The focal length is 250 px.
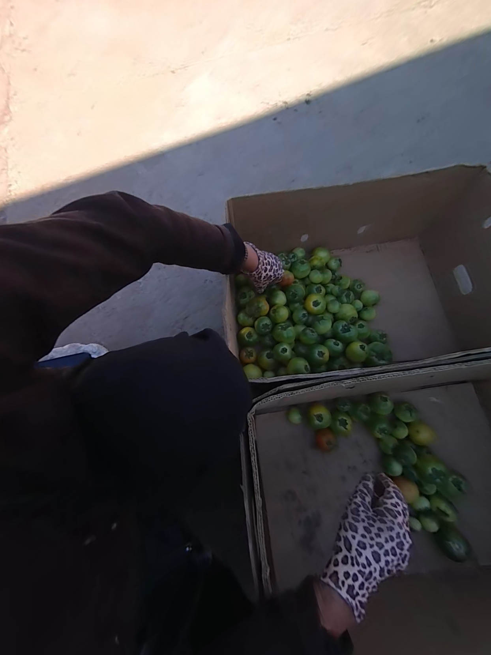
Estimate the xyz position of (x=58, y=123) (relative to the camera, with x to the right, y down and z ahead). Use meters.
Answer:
(-0.691, -0.754, 0.915)

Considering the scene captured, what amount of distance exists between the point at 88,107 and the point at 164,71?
331mm

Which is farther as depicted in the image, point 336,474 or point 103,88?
point 103,88

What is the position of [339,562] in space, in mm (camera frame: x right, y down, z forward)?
(107, 267, 281)

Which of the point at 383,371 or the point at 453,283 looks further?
the point at 453,283

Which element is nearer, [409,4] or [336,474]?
[336,474]

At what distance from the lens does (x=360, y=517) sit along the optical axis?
30.5 centimetres

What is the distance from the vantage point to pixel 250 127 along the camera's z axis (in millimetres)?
843

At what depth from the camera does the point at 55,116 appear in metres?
0.926

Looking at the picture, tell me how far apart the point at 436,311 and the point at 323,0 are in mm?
1450

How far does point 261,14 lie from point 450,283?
1351 mm

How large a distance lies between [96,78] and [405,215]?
1.332 m

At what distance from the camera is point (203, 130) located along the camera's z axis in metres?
0.871

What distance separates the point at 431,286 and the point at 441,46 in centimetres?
105.7

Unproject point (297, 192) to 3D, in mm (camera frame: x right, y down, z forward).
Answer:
(102, -262, 480)

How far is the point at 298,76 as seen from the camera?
0.905 metres

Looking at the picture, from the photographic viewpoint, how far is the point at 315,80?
888 mm

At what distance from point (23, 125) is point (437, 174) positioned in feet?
4.443

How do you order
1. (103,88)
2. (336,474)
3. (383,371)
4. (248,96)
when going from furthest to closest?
(103,88)
(248,96)
(336,474)
(383,371)

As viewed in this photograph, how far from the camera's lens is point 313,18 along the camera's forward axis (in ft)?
3.342

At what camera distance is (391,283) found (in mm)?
649

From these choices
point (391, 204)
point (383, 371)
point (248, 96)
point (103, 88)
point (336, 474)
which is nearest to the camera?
point (383, 371)

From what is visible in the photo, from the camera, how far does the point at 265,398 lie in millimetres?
359
